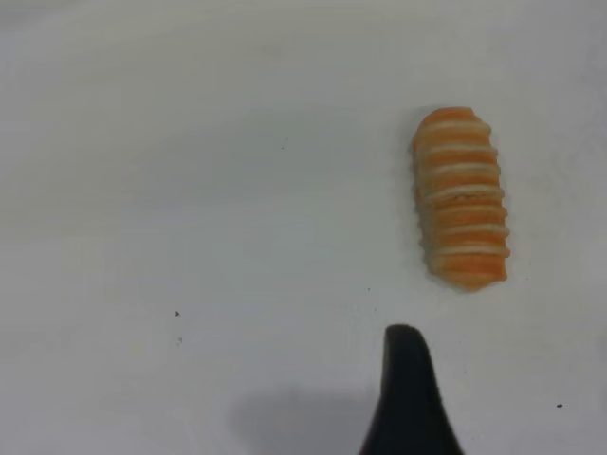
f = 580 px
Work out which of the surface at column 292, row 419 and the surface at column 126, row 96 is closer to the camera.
The surface at column 292, row 419
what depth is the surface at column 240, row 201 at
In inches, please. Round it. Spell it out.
Nineteen inches
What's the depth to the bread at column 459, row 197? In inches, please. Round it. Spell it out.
Seventeen inches
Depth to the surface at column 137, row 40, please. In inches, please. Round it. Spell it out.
Twenty-one inches
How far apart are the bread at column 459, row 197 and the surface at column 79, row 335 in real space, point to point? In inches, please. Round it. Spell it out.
Twelve inches
